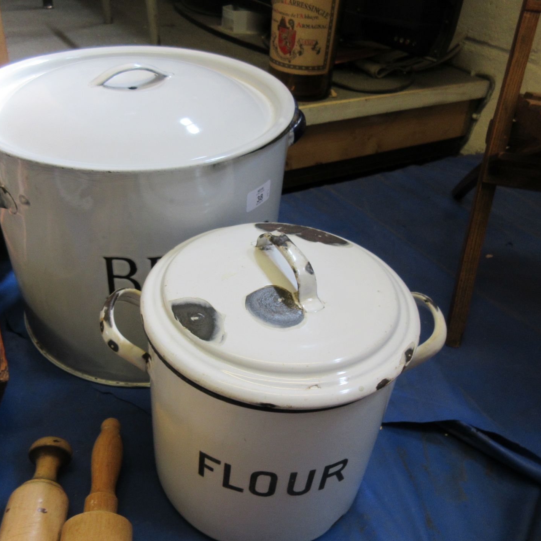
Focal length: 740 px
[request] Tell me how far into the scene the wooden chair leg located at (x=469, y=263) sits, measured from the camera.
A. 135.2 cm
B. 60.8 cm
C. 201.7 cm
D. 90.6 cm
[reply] D. 90.6 cm
